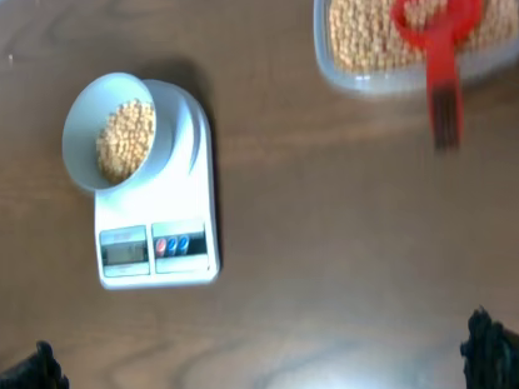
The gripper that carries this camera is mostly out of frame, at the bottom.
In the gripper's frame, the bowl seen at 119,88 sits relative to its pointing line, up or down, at 2.3 cm up.
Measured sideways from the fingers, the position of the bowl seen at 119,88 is 13.7 cm to the left.
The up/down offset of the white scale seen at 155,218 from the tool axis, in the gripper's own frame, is 10.8 cm down.
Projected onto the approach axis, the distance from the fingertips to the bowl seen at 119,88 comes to 36.2 cm.
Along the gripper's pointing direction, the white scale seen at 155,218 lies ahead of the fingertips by 32.9 cm.
